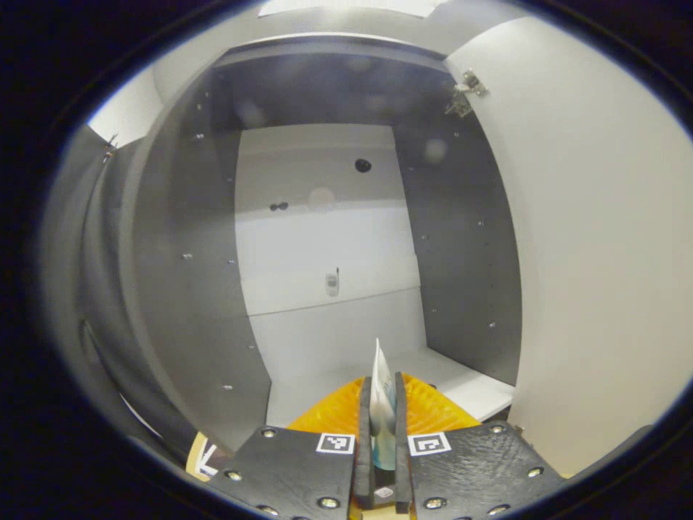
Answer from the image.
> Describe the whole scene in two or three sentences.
A wide-angle camera looks into a tall, mostly empty space with dark side walls and a pale back. At the bottom, a black gripper with square printed markers and orange parts grips a thin, shiny item. Dark fabric hangs at the left edge of the view.
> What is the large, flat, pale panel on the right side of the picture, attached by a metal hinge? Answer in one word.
Door
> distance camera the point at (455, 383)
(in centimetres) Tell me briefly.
30.1 centimetres from the camera.
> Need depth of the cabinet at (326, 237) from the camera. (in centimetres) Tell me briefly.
46.3 centimetres.
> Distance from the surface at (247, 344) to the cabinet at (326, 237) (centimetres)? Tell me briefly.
The distance is about 27.5 centimetres.
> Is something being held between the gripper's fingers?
Yes, a thin, shiny item is held between the two fingers.
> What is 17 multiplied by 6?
It is 102.
